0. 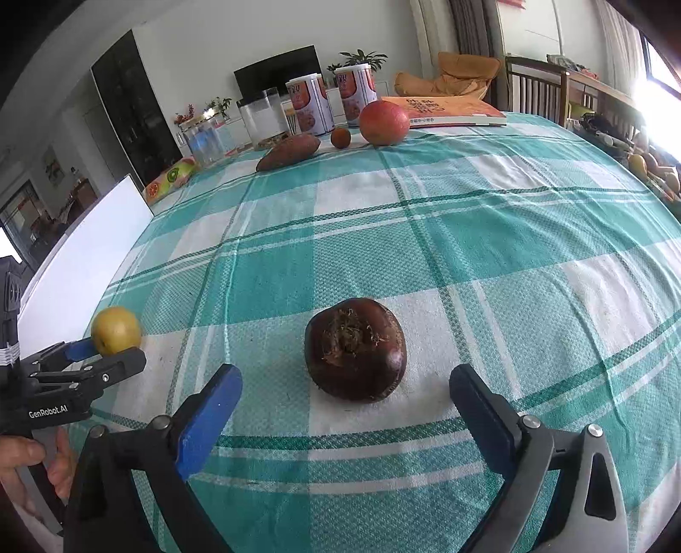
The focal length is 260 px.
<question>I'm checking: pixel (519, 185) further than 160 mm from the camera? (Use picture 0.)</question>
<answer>yes</answer>
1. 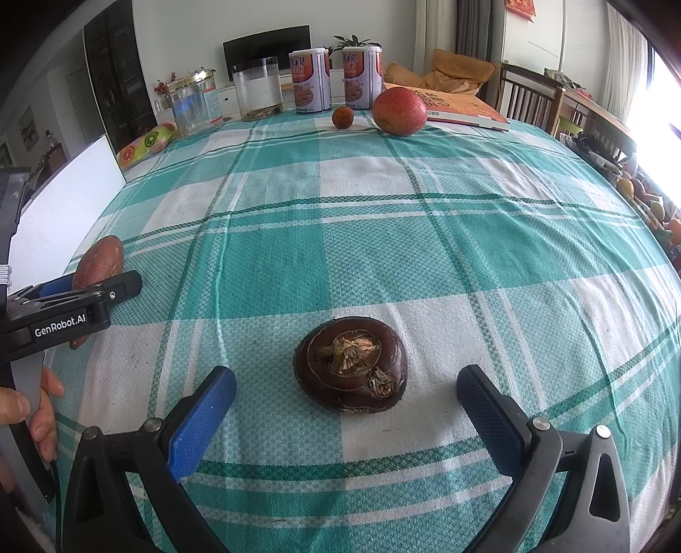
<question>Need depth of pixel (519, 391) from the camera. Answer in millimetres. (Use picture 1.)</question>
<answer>101 mm, roughly.</answer>
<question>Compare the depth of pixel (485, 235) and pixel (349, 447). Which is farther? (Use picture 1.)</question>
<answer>That would be pixel (485, 235).</answer>
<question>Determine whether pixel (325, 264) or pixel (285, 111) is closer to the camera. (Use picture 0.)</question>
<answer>Pixel (325, 264).</answer>
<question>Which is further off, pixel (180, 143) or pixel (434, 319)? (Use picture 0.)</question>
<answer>Pixel (180, 143), I'd say.</answer>
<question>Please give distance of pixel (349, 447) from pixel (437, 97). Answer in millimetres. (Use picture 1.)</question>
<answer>Looks like 517 mm.</answer>
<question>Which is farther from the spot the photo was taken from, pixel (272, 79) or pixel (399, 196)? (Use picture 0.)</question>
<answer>That's pixel (272, 79).</answer>
